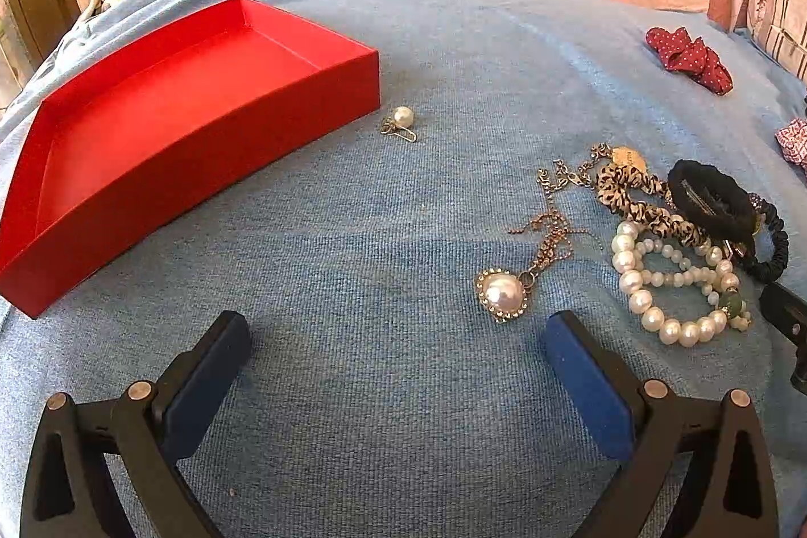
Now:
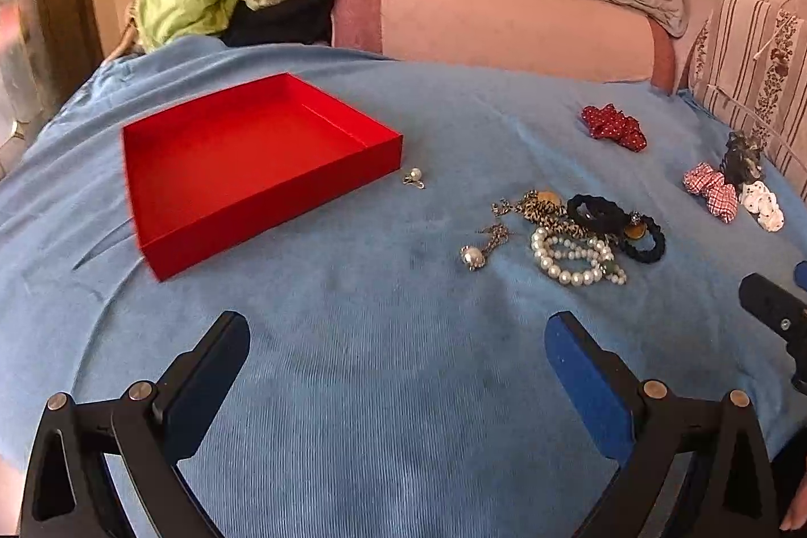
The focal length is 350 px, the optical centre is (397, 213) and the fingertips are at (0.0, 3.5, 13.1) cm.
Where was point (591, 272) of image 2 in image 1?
[710, 318]
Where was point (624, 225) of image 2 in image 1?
[748, 221]
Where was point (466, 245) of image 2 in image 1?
[491, 266]
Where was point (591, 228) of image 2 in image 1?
[707, 228]
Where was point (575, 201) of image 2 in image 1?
[678, 171]
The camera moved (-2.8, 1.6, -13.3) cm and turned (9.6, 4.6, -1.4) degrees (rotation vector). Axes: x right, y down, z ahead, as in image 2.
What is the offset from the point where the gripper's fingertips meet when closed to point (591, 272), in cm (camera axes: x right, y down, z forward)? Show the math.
Match in image 1: (710, 318)
Lens distortion: too large to triangulate
Depth by eye ≈ 22.2 cm
Right of the camera ≈ 13.9 cm
Down from the camera ≈ 4.3 cm
From the fingertips = (right, down, depth) - fingertips = (13.9, 4.3, 22.2) - (0.0, 3.5, 13.1) = (13.9, 0.8, 9.1) cm
Would the fingertips close on that exact spot? no
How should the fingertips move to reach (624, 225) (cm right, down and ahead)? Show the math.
Match in image 1: (748, 221)
Lens distortion: too large to triangulate
Depth by eye ≈ 24.9 cm
Right of the camera ≈ 19.0 cm
Down from the camera ≈ 1.0 cm
From the fingertips = (right, down, depth) - fingertips = (19.0, 1.0, 24.9) - (0.0, 3.5, 13.1) = (19.0, -2.5, 11.8) cm
Would the fingertips close on that exact spot? no
